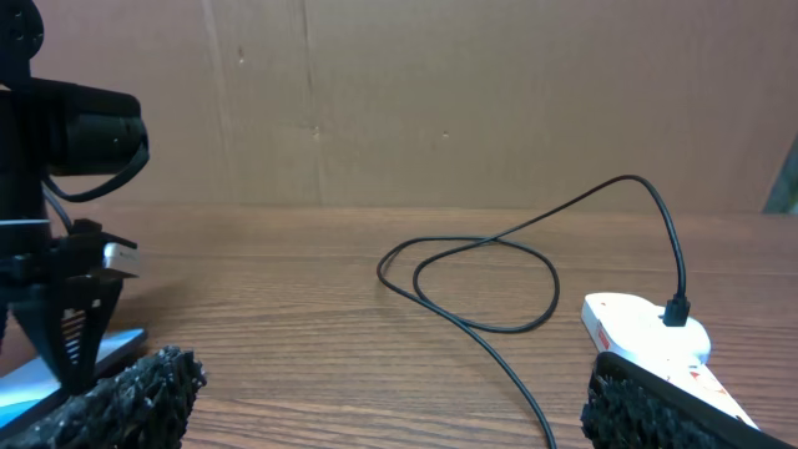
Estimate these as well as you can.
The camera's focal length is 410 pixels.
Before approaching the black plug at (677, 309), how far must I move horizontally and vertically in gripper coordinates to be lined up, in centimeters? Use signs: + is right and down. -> [20, 11]
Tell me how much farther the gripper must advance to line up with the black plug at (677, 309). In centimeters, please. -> 17
